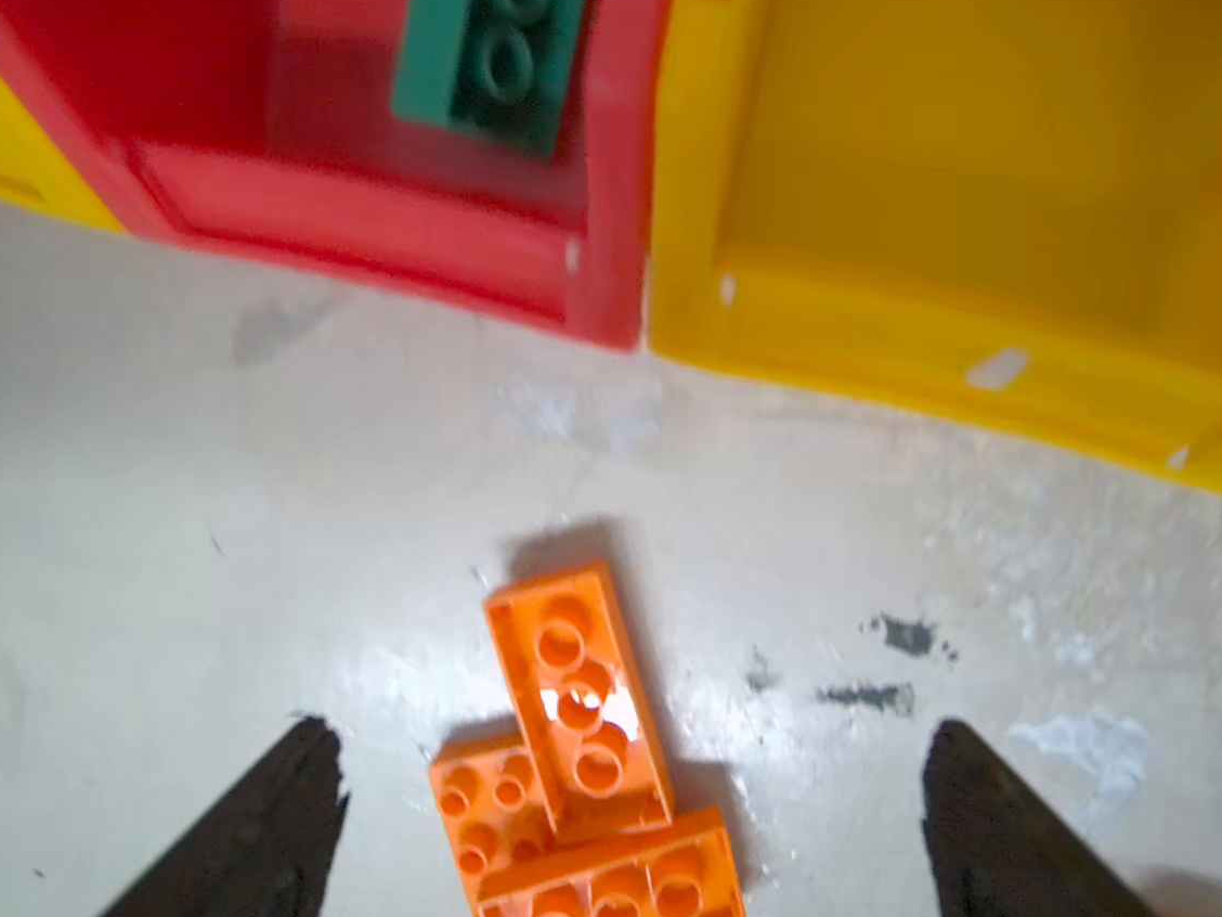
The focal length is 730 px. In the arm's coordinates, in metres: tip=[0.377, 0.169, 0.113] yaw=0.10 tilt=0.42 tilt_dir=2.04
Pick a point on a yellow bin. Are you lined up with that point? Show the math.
Yellow bin: pixel (1117, 186)
Going straight down, the gripper lands at: (684, 547)
Gap right in the image ≈ 0.096 m
Gap up in the image ≈ 0.082 m
Image right, in the arm's axes = (cos(yaw), sin(yaw)) = (cos(0.10), sin(0.10)) = (0.995, 0.100)
Image up, in the arm's axes = (-sin(yaw), cos(yaw)) = (-0.100, 0.995)
Move = gap right × image right + gap up × image up = 0.096 × (0.995, 0.100) + 0.082 × (-0.100, 0.995) = (0.087, 0.091) m
New position = tip + move = (0.377, 0.169) + (0.087, 0.091) = (0.464, 0.260) m
Distance to move = √(0.087² + 0.091²) = 0.126 m
Lined up (within 0.02 m)? 0.126 ≥ 0.02, so no
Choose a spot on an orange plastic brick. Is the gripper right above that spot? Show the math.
Orange plastic brick: pixel (554, 620)
Going straight down, the gripper lands at: (684, 547)
Gap right in the image ≈ -0.032 m
Gap up in the image ≈ -0.015 m
Image right, in the arm's axes = (cos(yaw), sin(yaw)) = (cos(0.10), sin(0.10)) = (0.995, 0.100)
Image up, in the arm's axes = (-sin(yaw), cos(yaw)) = (-0.100, 0.995)
Move = gap right × image right + gap up × image up = -0.032 × (0.995, 0.100) + (-0.015) × (-0.100, 0.995) = (-0.030, -0.018) m
New position = tip + move = (0.377, 0.169) + (-0.030, -0.018) = (0.347, 0.151) m
Distance to move = √((-0.030)² + (-0.018)²) = 0.035 m
Lined up (within 0.02 m)? 0.035 ≥ 0.02, so no
